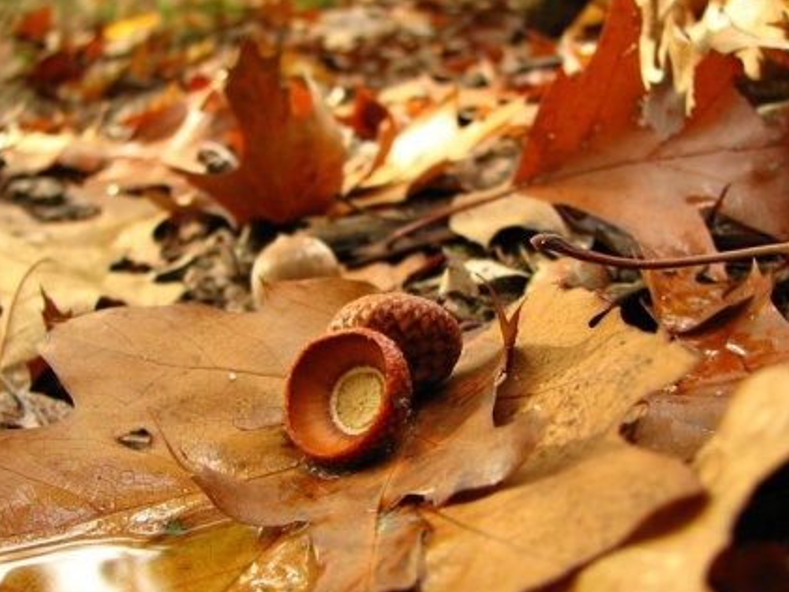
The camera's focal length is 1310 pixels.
width of the acorn cap at 347,396? 1.9 cm wide.
how far away is the leaf stem at 658,263 from the camera in this shot 19.0 cm from the camera.
What's the depth of the acorn cap at 347,396 in this frame? Estimated at 20.3 cm.
